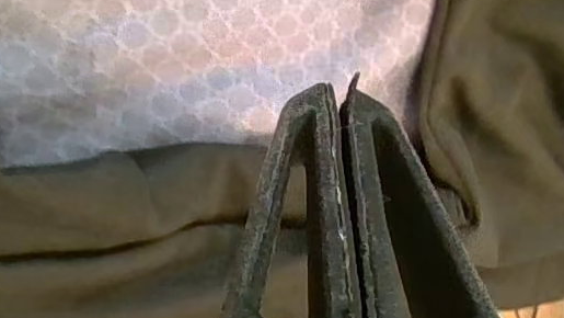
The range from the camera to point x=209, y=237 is 201 millimetres.
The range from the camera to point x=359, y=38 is 200 millimetres.
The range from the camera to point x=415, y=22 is 205 millimetres.
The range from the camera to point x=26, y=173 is 145 millimetres.
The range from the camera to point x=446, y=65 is 211 millimetres.
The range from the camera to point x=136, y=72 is 173 millimetres.
